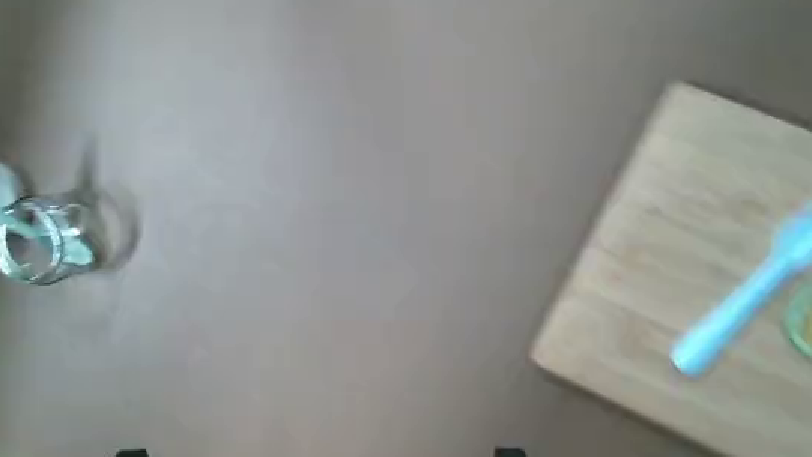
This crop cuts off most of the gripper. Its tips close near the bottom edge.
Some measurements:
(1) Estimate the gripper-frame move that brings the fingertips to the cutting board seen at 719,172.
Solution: right 27.3 cm, up 8.0 cm, forward 28.1 cm
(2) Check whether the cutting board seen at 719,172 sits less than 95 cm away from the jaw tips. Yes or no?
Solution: yes
